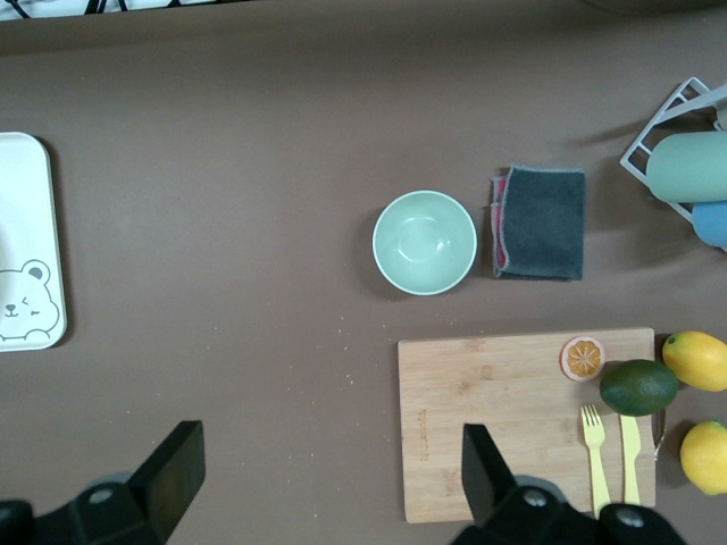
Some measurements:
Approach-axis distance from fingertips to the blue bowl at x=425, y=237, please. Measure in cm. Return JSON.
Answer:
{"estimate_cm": 38.6}
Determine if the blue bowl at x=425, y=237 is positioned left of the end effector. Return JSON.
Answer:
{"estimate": false}
